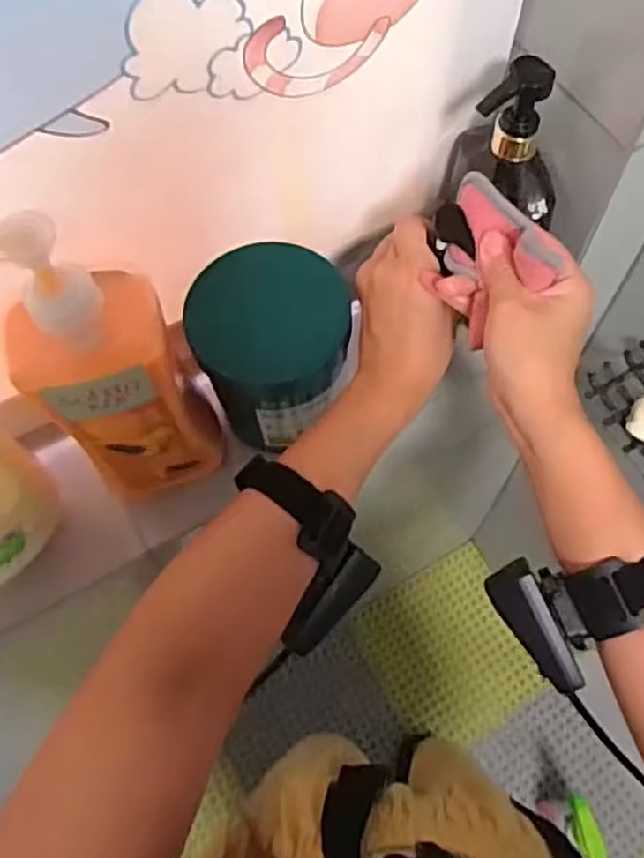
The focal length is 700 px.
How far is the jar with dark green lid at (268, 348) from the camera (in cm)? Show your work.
Edges: (268, 241), (268, 456)
Real size ≈ 15.8 cm
Apparent size = 456 - 241 = 215 px
Distance = focal length * real size / apparent size = 700 * 15.8 / 215 = 51.4 cm
